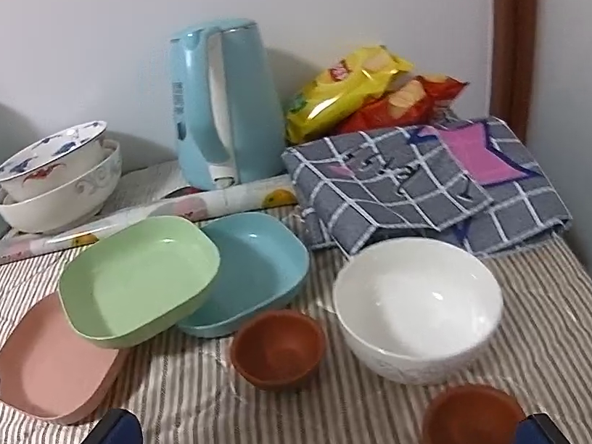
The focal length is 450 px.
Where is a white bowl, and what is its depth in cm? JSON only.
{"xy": [416, 305], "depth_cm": 35.5}
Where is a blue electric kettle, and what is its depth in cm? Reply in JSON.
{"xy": [227, 112], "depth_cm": 46.7}
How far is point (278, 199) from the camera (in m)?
0.497
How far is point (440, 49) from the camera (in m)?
0.603
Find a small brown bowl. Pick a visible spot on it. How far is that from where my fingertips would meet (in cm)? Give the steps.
Where the fingertips would meet: at (331, 411), depth ~ 12.9 cm
Small brown bowl: at (279, 348), depth ~ 35.2 cm
Ahead = object depth - fingertip depth = 35.2 - 12.9 = 22.3 cm
Right of the fingertips ~ -3.9 cm
Down from the fingertips ~ 1.2 cm
Straight-line distance = sqrt(ahead**2 + right**2 + down**2) = sqrt(22.3**2 + (-3.9)**2 + 1.2**2) = 22.7 cm
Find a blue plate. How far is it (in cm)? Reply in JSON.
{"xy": [263, 273], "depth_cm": 42.0}
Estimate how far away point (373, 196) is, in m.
0.432
